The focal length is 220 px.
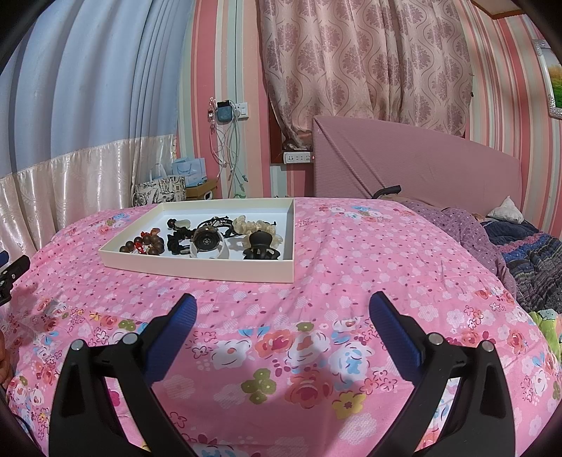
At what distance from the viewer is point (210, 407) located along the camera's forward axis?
4.47 inches

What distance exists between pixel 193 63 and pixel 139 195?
823 mm

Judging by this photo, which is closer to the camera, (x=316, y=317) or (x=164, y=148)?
(x=316, y=317)

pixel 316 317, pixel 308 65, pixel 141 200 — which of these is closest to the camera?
pixel 316 317

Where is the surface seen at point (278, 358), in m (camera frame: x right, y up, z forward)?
(-0.003, -0.106, 0.159)

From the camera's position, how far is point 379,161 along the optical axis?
1008mm

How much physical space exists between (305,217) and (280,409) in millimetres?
352

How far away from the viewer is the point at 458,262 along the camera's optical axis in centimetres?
25.5

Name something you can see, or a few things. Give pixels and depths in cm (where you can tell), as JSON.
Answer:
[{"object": "watch", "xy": [207, 240], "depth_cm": 31.9}, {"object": "pale bead bracelet", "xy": [256, 226]}, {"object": "bedspread", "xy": [351, 274], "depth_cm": 26.3}]

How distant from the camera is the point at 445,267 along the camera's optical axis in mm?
250

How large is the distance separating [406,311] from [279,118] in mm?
1060

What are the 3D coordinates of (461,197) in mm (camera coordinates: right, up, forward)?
(1153, 213, 1027)

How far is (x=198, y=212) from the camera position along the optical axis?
1.563 ft

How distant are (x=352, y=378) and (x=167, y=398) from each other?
14.8cm

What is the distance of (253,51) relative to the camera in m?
0.870

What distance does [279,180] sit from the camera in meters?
1.181

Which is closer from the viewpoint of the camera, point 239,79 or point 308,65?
point 308,65

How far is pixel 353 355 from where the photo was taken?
15.6cm
